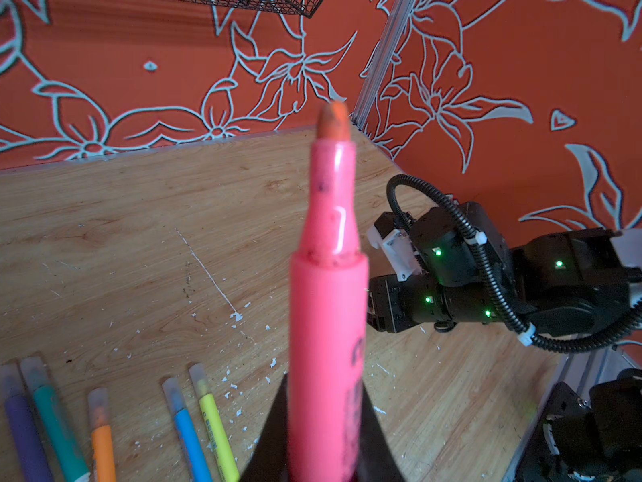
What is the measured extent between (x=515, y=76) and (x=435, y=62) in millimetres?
185

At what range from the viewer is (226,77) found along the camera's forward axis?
1.770 ft

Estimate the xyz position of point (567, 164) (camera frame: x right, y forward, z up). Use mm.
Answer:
(488, 539, 141)

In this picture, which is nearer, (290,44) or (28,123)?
(28,123)

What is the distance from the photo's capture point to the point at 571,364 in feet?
1.664

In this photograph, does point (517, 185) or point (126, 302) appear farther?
point (517, 185)

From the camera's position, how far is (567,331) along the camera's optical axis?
23.2cm

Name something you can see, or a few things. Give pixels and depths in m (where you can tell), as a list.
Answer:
- frosted clear cap (199,374)
- pink pen (326,312)
- purple pen (26,430): 0.251 m

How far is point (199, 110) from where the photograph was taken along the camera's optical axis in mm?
552

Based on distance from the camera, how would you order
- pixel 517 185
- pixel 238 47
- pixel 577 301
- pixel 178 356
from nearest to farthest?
pixel 577 301, pixel 178 356, pixel 238 47, pixel 517 185

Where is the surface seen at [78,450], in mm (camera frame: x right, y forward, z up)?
(-231, 257, -185)

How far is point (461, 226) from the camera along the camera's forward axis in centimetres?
23.3

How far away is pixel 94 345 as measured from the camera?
31.4cm

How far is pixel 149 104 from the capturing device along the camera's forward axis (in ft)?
1.601

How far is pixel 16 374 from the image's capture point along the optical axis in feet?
0.907

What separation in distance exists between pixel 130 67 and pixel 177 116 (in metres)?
0.109

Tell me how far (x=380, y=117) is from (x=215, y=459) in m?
0.837

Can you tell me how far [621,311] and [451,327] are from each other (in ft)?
0.474
